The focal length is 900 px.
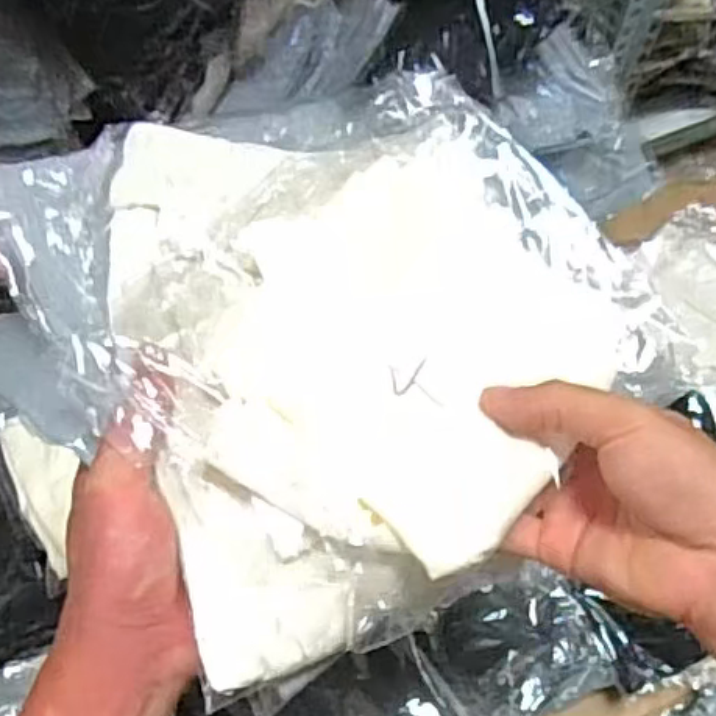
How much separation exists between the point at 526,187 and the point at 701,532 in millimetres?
183

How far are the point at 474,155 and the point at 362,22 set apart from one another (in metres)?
0.527

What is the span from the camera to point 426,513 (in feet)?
1.211

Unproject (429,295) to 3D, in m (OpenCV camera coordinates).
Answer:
(0.032, -0.026, 0.398)

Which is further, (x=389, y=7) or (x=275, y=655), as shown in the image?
(x=389, y=7)

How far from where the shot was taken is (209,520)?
37.9 cm

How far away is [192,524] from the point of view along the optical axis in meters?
0.376

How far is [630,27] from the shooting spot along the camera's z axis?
3.129 feet

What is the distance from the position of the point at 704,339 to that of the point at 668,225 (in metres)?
0.170

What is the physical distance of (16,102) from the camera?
0.794m

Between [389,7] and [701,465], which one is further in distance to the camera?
[389,7]

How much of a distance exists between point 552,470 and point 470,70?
64.4 centimetres

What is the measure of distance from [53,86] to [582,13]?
55.2cm

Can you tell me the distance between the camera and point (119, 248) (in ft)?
1.303

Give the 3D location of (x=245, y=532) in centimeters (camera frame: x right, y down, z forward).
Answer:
(-4.8, 7.5, 38.2)

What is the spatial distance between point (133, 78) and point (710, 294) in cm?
66.1

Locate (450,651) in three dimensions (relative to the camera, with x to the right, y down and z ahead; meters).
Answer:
(0.085, 0.271, 0.799)

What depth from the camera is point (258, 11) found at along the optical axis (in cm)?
93.2

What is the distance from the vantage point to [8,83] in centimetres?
78.4

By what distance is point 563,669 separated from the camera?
2.558ft
